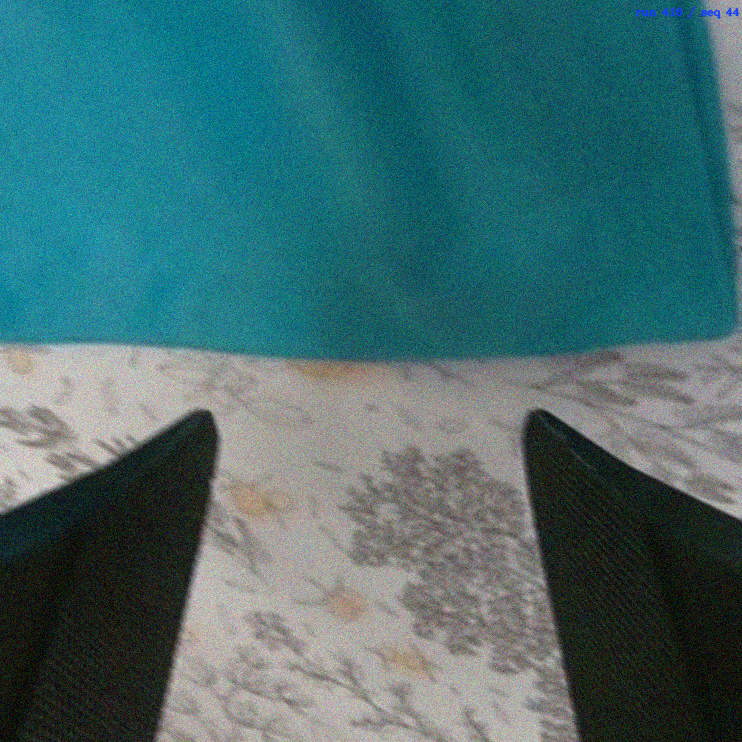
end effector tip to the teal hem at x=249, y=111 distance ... 83 mm
